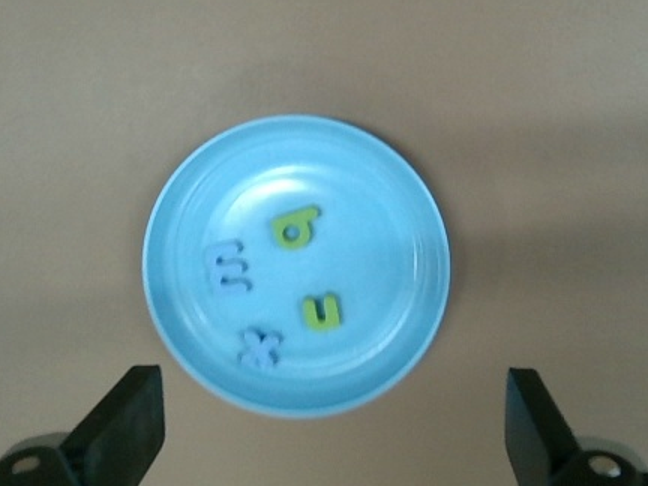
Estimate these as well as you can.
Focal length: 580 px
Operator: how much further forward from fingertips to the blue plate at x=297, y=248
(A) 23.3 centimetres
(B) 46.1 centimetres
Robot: (A) 23.3 centimetres
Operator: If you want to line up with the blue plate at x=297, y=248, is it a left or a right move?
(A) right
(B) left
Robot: (B) left
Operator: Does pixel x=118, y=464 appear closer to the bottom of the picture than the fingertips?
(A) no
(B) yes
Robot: (B) yes
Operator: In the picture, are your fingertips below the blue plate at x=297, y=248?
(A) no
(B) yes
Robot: (B) yes
